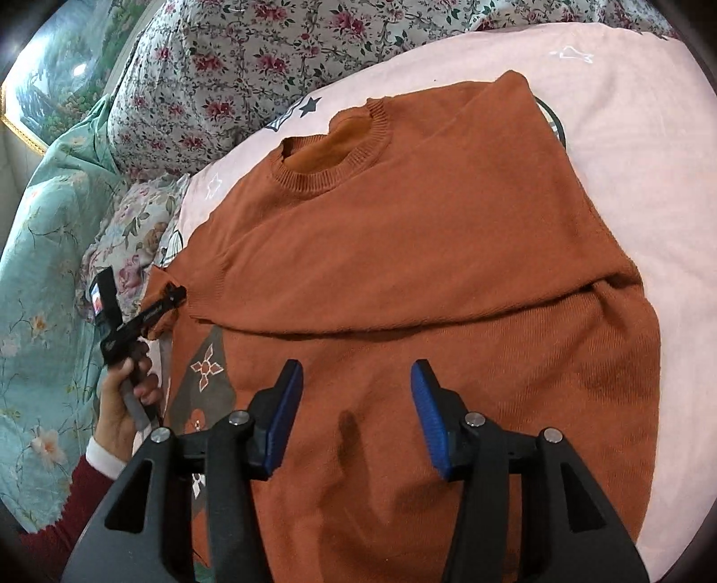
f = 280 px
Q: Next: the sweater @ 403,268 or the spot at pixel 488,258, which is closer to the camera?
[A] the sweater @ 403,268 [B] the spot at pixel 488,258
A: [B] the spot at pixel 488,258
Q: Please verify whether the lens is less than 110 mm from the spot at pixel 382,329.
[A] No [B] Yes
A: [A] No
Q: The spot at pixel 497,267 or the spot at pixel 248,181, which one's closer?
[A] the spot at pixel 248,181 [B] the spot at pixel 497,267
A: [B] the spot at pixel 497,267
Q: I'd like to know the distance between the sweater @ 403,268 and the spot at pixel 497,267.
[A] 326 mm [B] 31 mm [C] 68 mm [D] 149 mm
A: [C] 68 mm
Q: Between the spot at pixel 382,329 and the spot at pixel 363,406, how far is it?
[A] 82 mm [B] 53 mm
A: [B] 53 mm
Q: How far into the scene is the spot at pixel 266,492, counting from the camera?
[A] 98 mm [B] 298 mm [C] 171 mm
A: [C] 171 mm
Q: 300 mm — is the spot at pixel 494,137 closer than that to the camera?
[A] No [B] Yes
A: [B] Yes
